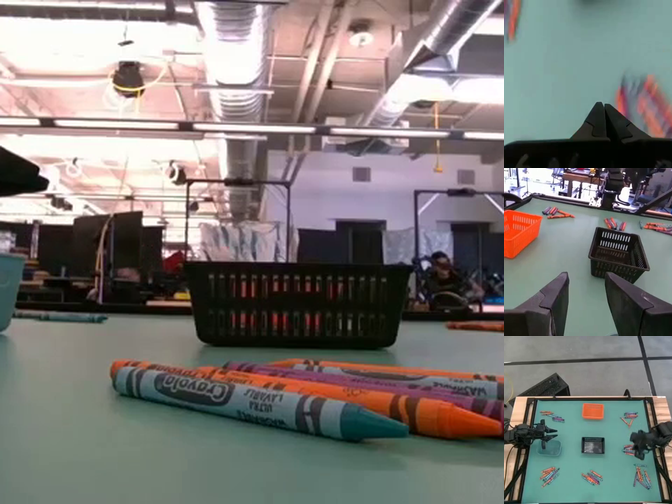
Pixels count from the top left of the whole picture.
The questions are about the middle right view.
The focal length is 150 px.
Input: Estimate the distance from the fingertips to the black bin @ (618, 255). Roughly is fine.
Output: 33 centimetres away.
Input: With respect to the gripper, is the orange bin @ (504, 231) located on the left or on the right?
Output: Left.
Input: the depth at the orange bin @ (504, 231)? Roughly is fine.
Output: Looks like 45 centimetres.
